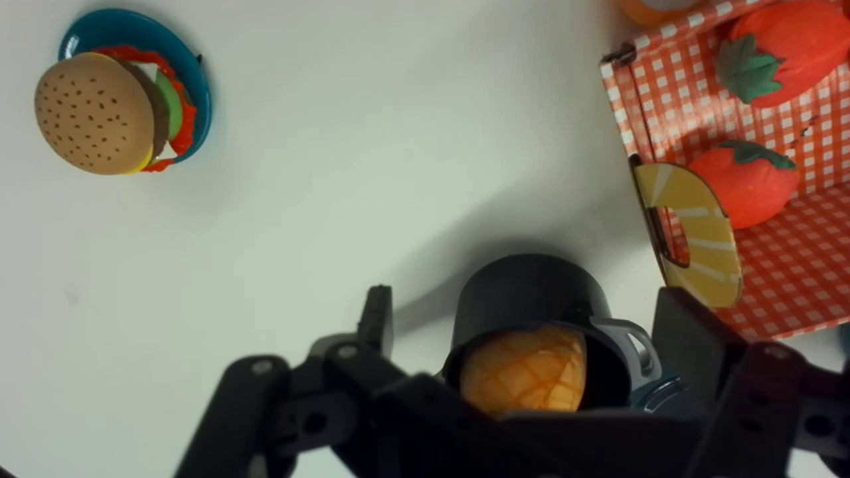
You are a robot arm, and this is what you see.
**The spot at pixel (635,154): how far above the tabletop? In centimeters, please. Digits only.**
9.8

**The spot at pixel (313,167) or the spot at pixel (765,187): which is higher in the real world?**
spot at pixel (765,187)

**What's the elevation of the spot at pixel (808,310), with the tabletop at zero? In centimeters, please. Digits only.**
9.2

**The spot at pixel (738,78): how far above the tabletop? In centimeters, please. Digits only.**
3.6

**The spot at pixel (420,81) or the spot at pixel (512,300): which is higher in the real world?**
spot at pixel (512,300)

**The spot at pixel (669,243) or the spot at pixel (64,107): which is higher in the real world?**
spot at pixel (669,243)

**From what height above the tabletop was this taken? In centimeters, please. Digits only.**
32.2

